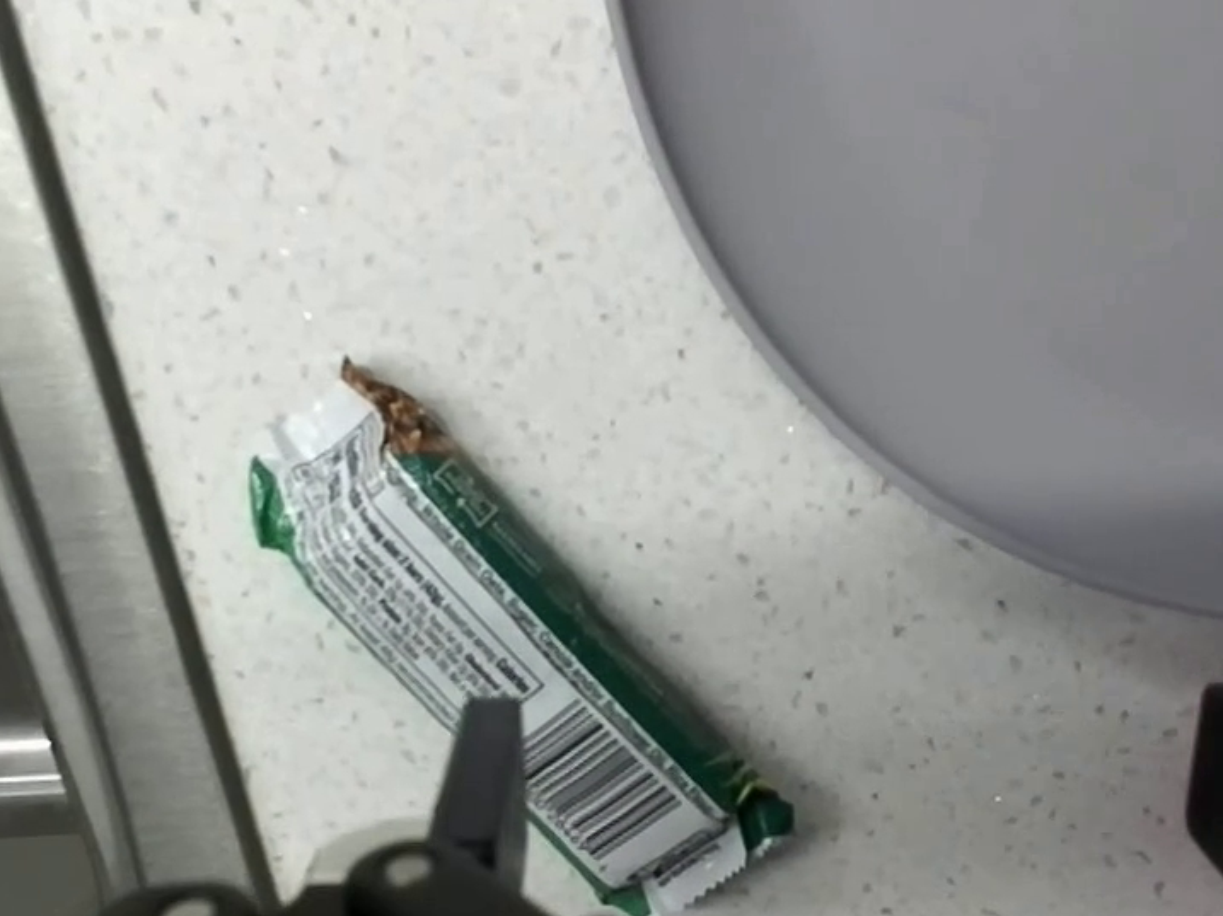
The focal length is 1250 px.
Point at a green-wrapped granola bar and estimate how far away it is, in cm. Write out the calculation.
Pixel: (444, 582)
Endpoints: (288, 419), (724, 879)
Apparent span = sqrt((724 - 288)^2 + (879 - 419)^2) = 634 px
Physical span ≈ 13.5 cm
Depth = focal length * physical span / apparent span = 1250 * 13.5 / 634 = 26.6 cm
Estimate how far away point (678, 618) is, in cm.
26.7
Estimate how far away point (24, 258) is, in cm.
25.9
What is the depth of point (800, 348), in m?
0.229
